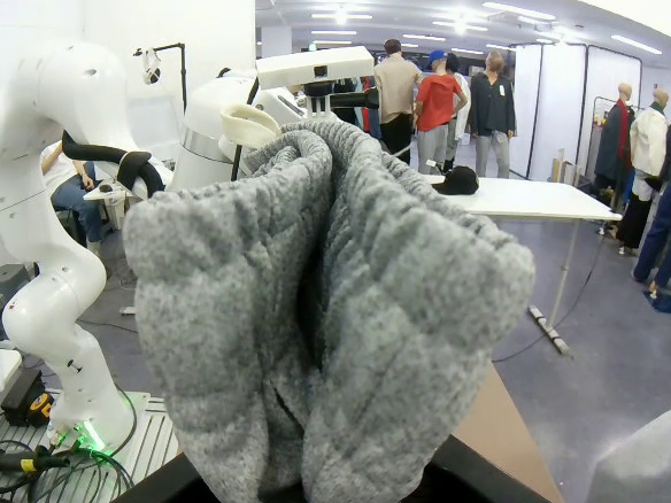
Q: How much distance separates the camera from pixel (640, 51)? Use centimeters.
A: Its depth is about 439.0 cm.
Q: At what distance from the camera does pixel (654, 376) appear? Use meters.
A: The depth is 1.839 m.
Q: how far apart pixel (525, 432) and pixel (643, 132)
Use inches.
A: Just about 141.9 in.
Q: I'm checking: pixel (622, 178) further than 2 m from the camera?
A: Yep.
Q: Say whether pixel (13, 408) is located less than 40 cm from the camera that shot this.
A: Nope.
